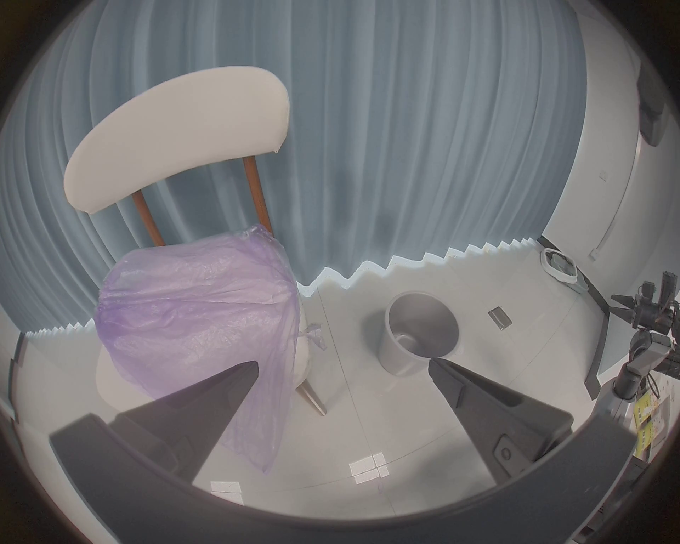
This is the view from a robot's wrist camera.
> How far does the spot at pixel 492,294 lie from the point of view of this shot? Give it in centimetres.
85.5 cm
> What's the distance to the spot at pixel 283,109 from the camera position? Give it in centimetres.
22.2 cm
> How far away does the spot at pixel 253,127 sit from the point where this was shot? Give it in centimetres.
23.4 cm
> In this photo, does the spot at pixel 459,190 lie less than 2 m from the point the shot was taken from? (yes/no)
yes
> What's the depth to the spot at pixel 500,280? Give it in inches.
36.9 in
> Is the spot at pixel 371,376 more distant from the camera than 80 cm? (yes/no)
no
